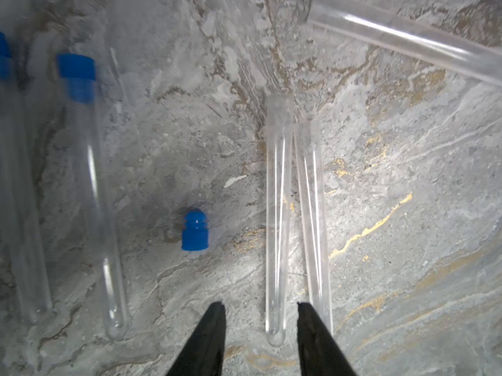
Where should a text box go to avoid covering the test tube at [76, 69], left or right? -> Right
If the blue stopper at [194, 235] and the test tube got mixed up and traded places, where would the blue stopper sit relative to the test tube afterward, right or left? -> Left
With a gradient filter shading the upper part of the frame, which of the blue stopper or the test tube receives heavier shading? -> The test tube
